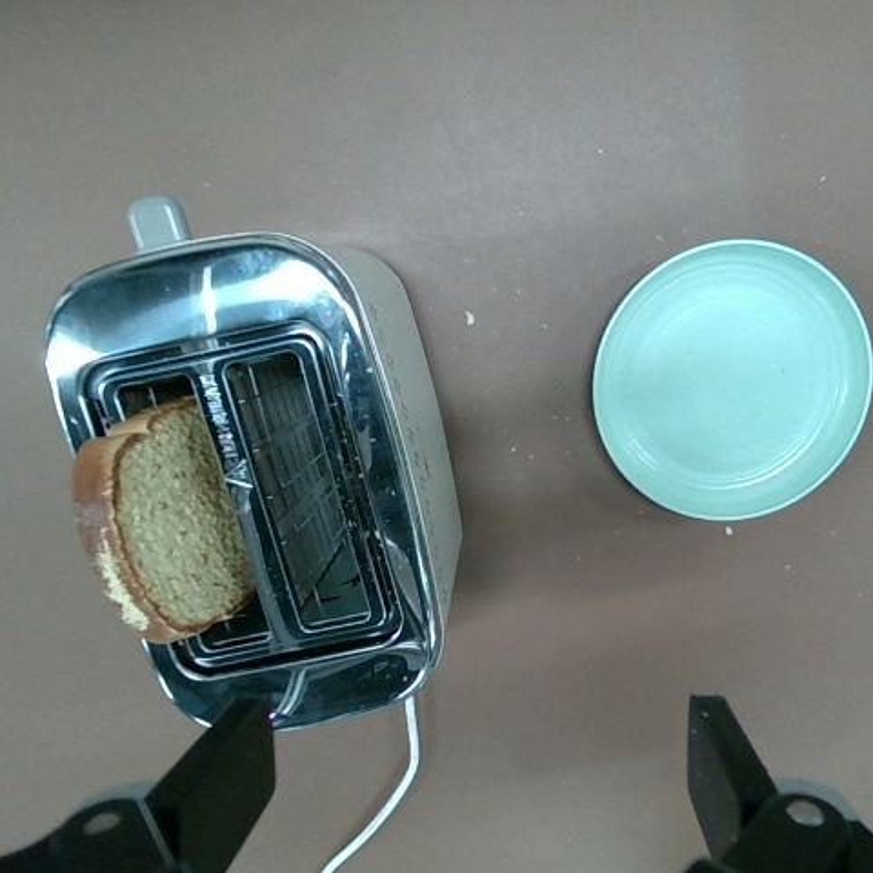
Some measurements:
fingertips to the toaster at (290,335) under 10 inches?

yes

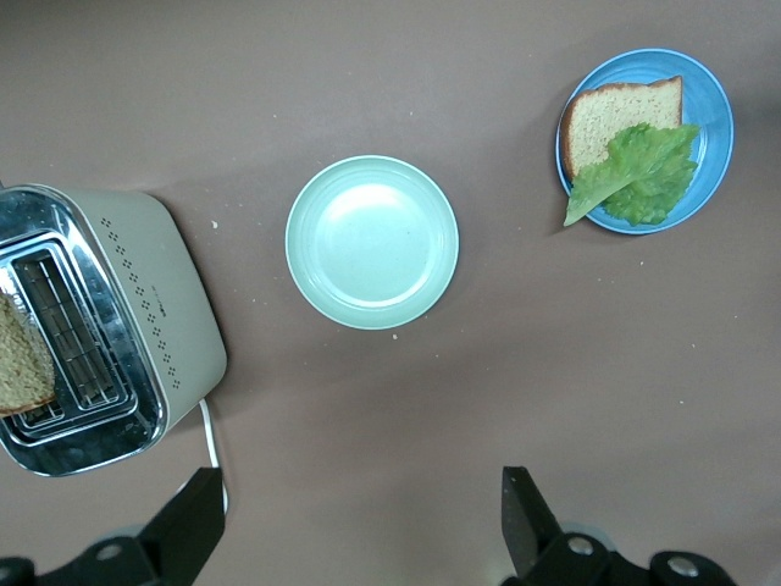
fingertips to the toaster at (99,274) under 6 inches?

no

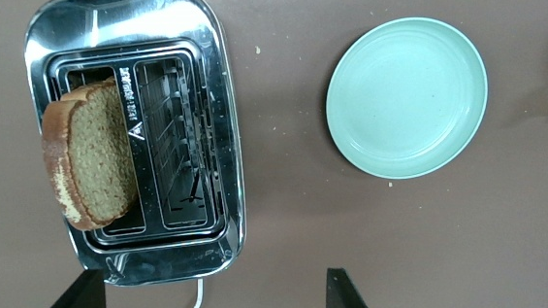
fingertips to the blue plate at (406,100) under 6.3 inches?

no

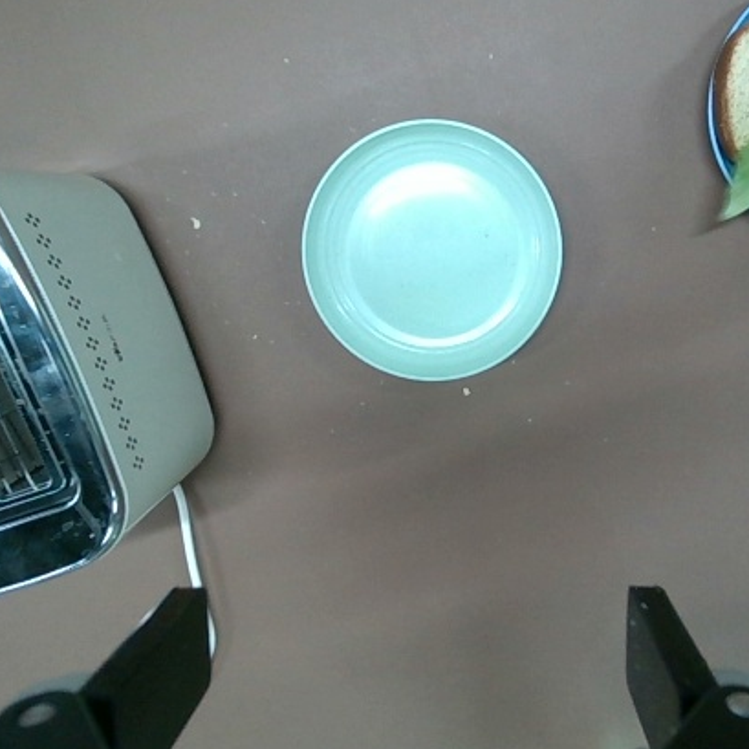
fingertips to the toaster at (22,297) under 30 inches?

yes

